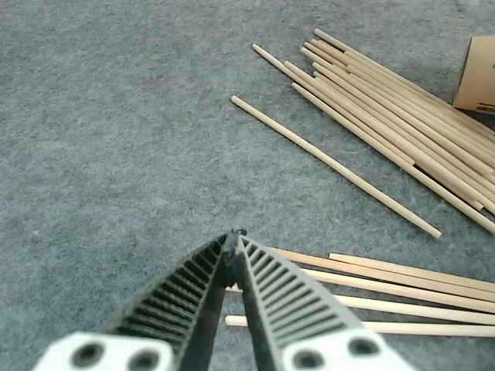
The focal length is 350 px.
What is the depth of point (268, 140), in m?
0.284
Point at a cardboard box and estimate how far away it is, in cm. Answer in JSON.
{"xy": [476, 73], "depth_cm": 26.4}
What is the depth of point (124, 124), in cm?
30.7
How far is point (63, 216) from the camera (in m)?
0.257
